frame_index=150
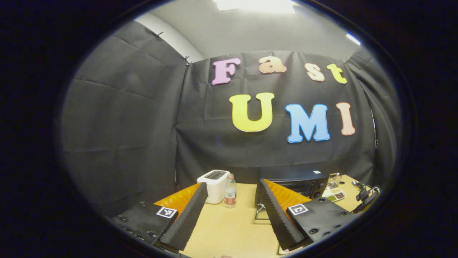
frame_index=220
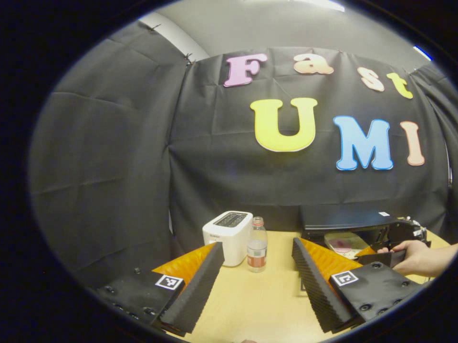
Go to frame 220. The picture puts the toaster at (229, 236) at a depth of 43.3 centimetres.
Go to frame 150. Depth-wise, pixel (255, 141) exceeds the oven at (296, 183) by 43.3 centimetres.
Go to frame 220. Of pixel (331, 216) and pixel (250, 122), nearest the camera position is pixel (331, 216).
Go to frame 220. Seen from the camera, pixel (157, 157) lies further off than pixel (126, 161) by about 15.1 centimetres.
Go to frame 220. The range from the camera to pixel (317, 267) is 7.0 centimetres.
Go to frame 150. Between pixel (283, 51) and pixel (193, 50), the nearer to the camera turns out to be pixel (283, 51).
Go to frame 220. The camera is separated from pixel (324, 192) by 64.3 centimetres.
